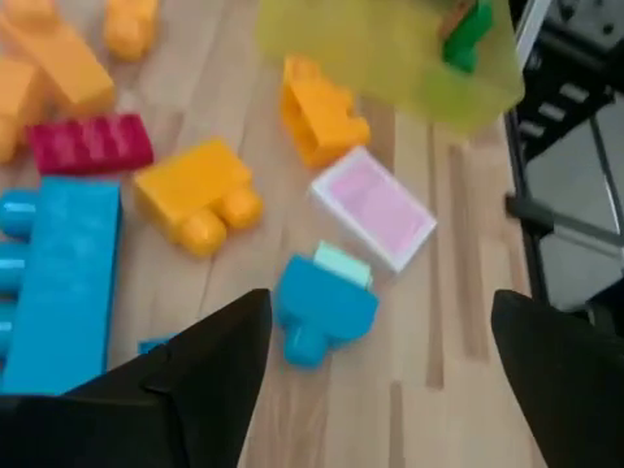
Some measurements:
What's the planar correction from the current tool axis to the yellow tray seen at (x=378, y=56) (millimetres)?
Right: 15 mm and up: 79 mm.
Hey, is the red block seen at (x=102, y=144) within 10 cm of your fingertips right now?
No.
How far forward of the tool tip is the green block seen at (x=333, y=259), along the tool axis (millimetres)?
Approx. 158 mm.
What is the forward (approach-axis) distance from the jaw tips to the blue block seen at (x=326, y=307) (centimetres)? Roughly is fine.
Approx. 13 cm.
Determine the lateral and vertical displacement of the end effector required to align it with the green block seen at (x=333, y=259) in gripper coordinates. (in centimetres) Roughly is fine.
Left: 2 cm and down: 5 cm.
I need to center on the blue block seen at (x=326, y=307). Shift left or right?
Left.
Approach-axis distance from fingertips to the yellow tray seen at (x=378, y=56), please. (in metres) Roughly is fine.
Approx. 0.29 m.
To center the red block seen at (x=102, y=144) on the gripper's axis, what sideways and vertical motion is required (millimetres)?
Left: 164 mm and up: 21 mm.
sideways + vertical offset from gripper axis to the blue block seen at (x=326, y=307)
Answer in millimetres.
Left: 24 mm and down: 73 mm.
